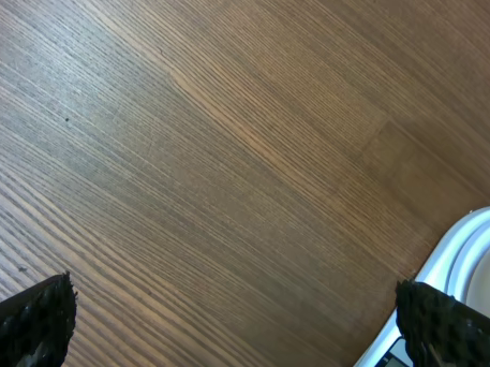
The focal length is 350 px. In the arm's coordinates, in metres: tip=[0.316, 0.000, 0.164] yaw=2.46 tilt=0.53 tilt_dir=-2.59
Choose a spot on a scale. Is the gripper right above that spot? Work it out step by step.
Scale: pixel (485, 226)
Going straight down, the gripper lands at: (197, 228)
Gap right in the picture: about 0.232 m
Gap up in the picture: about 0.001 m
Picture right, in the arm's axes = (cos(yaw), sin(yaw)) = (cos(2.46), sin(2.46)) = (-0.777, 0.630)
Picture up, in the arm's axes = (-sin(yaw), cos(yaw)) = (-0.630, -0.777)
Move = gap right * picture right + gap up * picture up = 0.232 * (-0.777, 0.630) + 0.001 * (-0.630, -0.777) = (-0.181, 0.145) m
Goal = tip + move = (0.316, 0.000) + (-0.181, 0.145) = (0.135, 0.145) m
Distance to move = sqrt((-0.181)^2 + 0.145^2) = 0.232 m
Lined up (within 0.02 m)? 0.232 >= 0.02, so no
